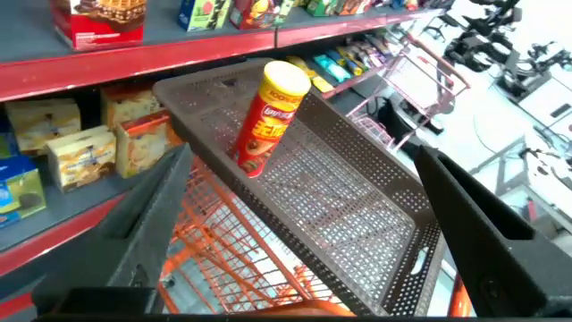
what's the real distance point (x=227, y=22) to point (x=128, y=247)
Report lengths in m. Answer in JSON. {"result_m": 0.579}
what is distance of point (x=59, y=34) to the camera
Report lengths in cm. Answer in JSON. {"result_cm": 37.3}
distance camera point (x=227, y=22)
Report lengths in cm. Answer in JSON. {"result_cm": 57.0}
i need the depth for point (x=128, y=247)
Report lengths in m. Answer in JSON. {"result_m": 0.073}
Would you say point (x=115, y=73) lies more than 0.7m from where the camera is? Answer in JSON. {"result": false}
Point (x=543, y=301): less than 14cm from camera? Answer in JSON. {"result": true}
